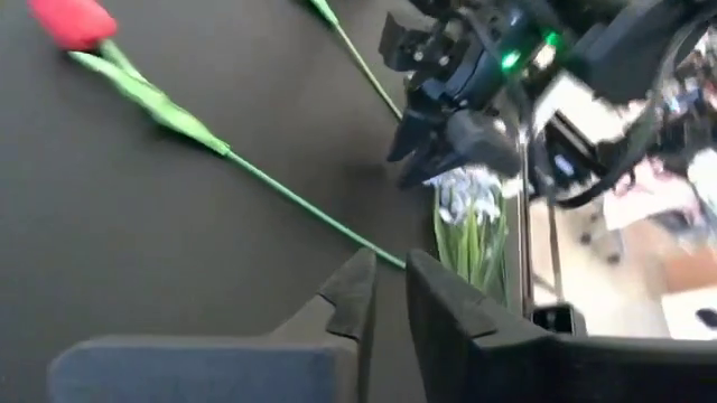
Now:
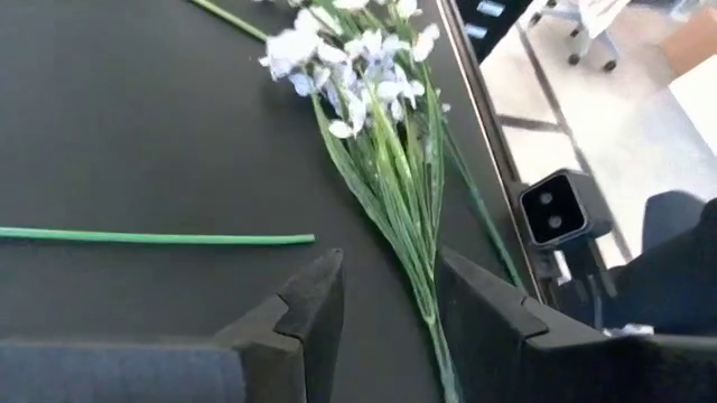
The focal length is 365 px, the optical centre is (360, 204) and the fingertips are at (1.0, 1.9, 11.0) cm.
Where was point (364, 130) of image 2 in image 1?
[459, 224]
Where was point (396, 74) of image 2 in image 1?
[487, 197]
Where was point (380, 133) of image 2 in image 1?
[467, 228]
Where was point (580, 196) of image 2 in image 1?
[574, 323]
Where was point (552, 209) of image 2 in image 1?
[553, 326]
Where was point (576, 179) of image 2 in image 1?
[574, 313]
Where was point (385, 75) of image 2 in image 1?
[481, 195]
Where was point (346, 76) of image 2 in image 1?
[459, 185]
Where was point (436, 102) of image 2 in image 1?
[504, 224]
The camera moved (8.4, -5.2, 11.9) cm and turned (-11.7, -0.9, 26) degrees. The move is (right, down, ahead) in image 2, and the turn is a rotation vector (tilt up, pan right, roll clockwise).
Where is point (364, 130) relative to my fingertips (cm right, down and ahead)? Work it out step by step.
Match in image 1: (459, 224)
Lens distortion: small
With the camera's turn undone = (459, 224) rotated by (11.7, 0.9, -26) degrees = (449, 103)
Shift in x = 449 - 364 = 85 px
Pixels from centre = 449 - 360 = 89 px
Depth = (focal length * move right - pixels from centre * move ahead) / shift = (365 * 8.4 - 89 * 11.9) / 85 = (3066 - 1059.1) / 85 = 2006.9 / 85 = 23.6 cm
Right of the camera = (x - centre x) * depth / focal length = (364 - 360) * 23.6 / 365 = 0.3 cm
Down from the camera = (y - centre y) * depth / focal length = (130 - 204) * 23.6 / 365 = -4.8 cm
Offset = (right, down, depth) - fingertips = (0.3, -4.8, 23.6) - (1.0, 1.9, 11.0) = (-0.7, -6.7, 12.6) cm
Between the fingers? no
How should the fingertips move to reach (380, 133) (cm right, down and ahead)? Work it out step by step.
Match in image 1: (467, 228)
Lens distortion: small
With the camera's turn undone = (467, 228) rotated by (11.7, 0.9, -26) degrees = (458, 103)
Shift in x = 458 - 380 = 78 px
Pixels from centre = 458 - 360 = 98 px
Depth = (focal length * move right - pixels from centre * move ahead) / shift = (365 * 8.4 - 98 * 11.9) / 78 = (3066 - 1166.2) / 78 = 1899.8 / 78 = 24.4 cm
Right of the camera = (x - centre x) * depth / focal length = (380 - 360) * 24.4 / 365 = 1.3 cm
Down from the camera = (y - centre y) * depth / focal length = (133 - 204) * 24.4 / 365 = -4.7 cm
Offset = (right, down, depth) - fingertips = (1.3, -4.7, 24.4) - (1.0, 1.9, 11.0) = (0.3, -6.6, 13.4) cm
Between the fingers? no
